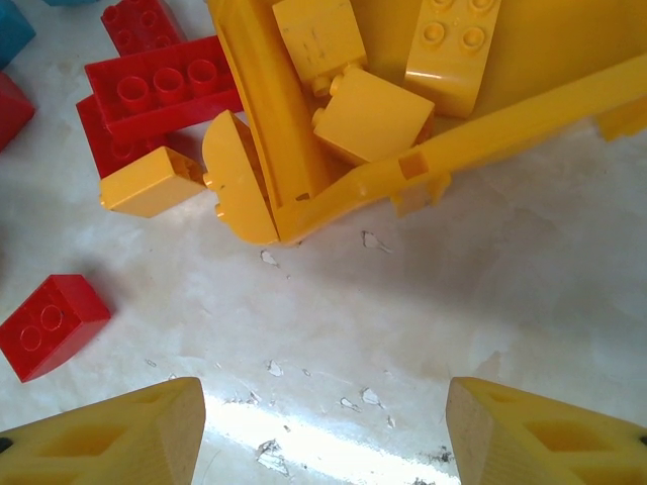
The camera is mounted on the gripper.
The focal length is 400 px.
Sweeping a vertical line from the image's left edge toward its right, would it reach the yellow lego at (163,179) before the red lego at (64,313)?
=> no
The arm nudges the yellow brick at (455,29) directly toward the yellow lego at (163,179). In which image direction does the yellow brick at (455,29) move, left or right?
=> left
Sweeping a sheet leftward across the whole view, which ends up covered last: the yellow brick at (455,29) or the red lego at (64,313)?
=> the red lego
